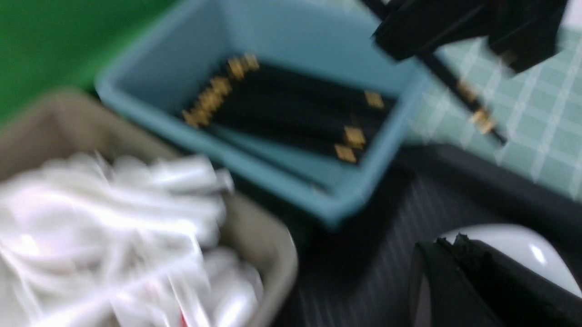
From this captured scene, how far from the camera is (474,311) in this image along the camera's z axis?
3.25 inches

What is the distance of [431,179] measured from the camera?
42.9cm

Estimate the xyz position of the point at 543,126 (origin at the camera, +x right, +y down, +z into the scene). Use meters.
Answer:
(0.283, -0.048, 0.465)

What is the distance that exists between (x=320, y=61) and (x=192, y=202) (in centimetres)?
28.4

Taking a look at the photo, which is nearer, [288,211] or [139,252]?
[139,252]

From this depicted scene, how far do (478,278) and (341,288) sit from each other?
0.944 ft

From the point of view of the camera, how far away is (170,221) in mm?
314

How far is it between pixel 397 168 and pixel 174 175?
233mm

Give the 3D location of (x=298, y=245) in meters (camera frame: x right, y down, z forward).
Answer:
(0.005, 0.074, 0.394)

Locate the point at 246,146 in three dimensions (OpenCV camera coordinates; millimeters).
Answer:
(-52, -25, 460)

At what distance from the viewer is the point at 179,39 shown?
1.673 feet

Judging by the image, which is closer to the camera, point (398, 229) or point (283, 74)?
point (398, 229)

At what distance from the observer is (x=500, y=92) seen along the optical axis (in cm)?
49.3

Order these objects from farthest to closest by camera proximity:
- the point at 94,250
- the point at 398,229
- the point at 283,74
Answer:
the point at 283,74, the point at 398,229, the point at 94,250

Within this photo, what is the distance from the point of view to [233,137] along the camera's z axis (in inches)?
18.44

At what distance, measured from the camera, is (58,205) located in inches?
11.91

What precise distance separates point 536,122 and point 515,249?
0.568 feet

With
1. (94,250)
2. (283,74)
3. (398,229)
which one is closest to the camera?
(94,250)

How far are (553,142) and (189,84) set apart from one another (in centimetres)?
43.6

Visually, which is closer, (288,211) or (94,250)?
(94,250)

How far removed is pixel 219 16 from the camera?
557mm

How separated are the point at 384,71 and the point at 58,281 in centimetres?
39.1

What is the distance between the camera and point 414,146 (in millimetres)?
451
